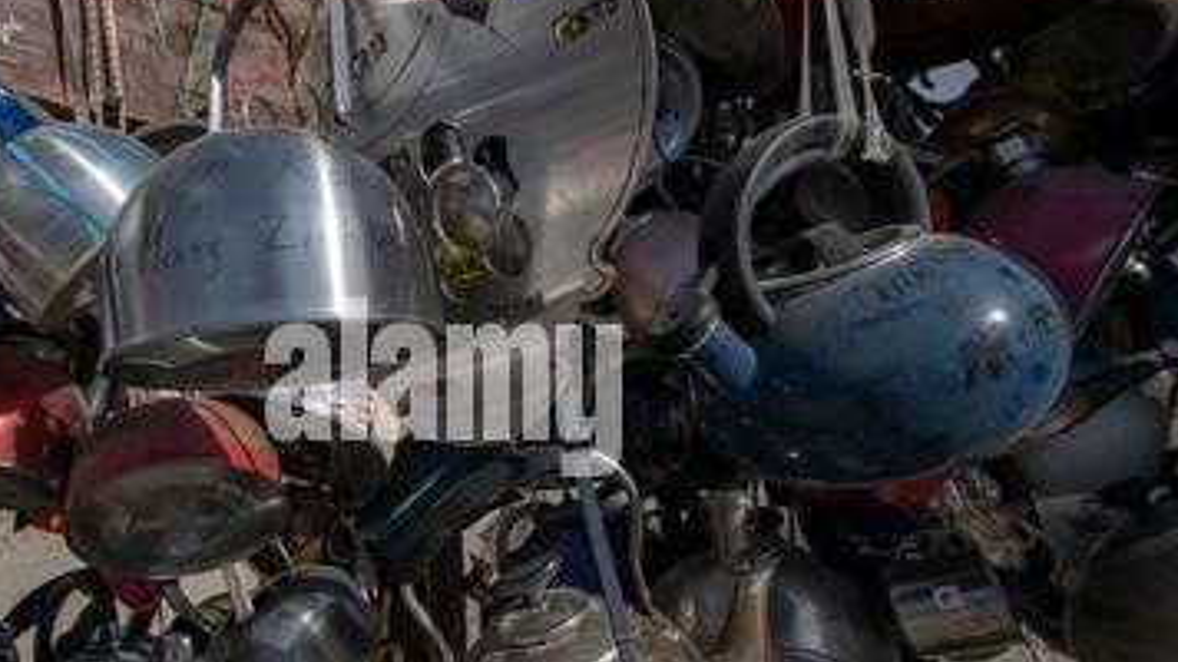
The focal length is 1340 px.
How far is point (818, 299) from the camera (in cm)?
78.1
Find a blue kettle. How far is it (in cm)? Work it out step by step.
Position in the image: (858, 326)
Edges: (706, 233), (1040, 418)
Apparent size = √((1040 − 706)² + (418 − 233)²) = 382 px
Actual size ≈ 22.1 cm
Distance = focal length × actual size ÷ apparent size = 1340 × 22.1 ÷ 382 = 77.5 cm
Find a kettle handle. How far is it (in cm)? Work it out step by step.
Position in the image: (243, 21)
Edges: (210, 94), (342, 1)
Apparent size = √((342 − 210)² + (94 − 1)²) = 161 px
Actual size ≈ 11.0 cm
Distance = focal length × actual size ÷ apparent size = 1340 × 11.0 ÷ 161 = 91.6 cm
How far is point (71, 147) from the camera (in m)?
0.896
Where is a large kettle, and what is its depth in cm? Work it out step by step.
Position in the image: (259, 243)
Edges: (107, 369), (362, 157)
Apparent size = √((362 − 107)² + (369 − 157)²) = 332 px
Actual size ≈ 18.5 cm
Distance = focal length × actual size ÷ apparent size = 1340 × 18.5 ÷ 332 = 74.7 cm
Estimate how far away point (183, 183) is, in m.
0.767
